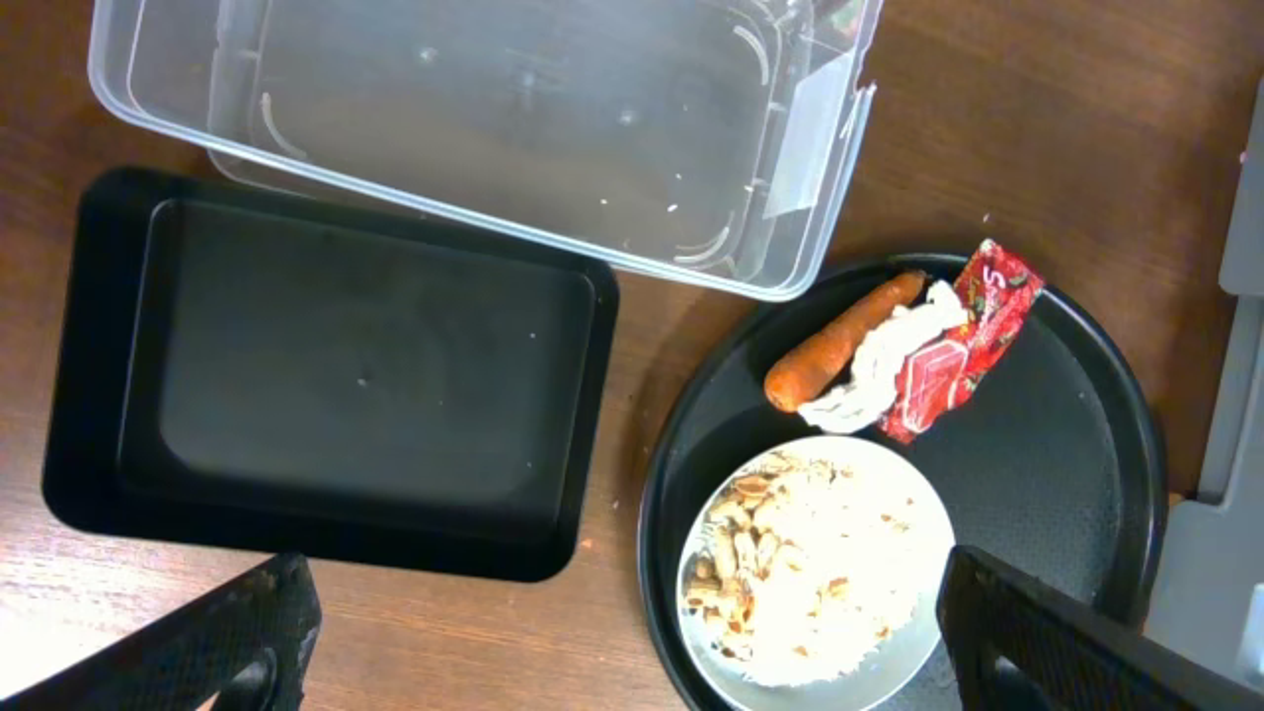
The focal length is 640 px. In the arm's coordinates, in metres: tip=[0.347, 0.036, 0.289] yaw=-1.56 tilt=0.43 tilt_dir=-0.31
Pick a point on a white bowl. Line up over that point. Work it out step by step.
White bowl: at (905, 642)
Where the gripper would land: (561, 390)
Error right in the picture ≈ 0.228 m
Error up in the picture ≈ -0.170 m
Picture right, in the arm's axes = (cos(yaw), sin(yaw)) = (cos(-1.56), sin(-1.56)) = (0.011, -1.000)
Picture up, in the arm's axes = (-sin(yaw), cos(yaw)) = (1.000, 0.011)
Move = error right * picture right + error up * picture up = 0.228 * (0.011, -1.000) + (-0.170) * (1.000, 0.011) = (-0.167, -0.230) m
Target = tip + move = (0.347, 0.036) + (-0.167, -0.230) = (0.180, -0.194) m
Length of the move = sqrt((-0.167)^2 + (-0.230)^2) = 0.284 m
Already lined up (within 0.02 m)? 0.284 >= 0.02, so no
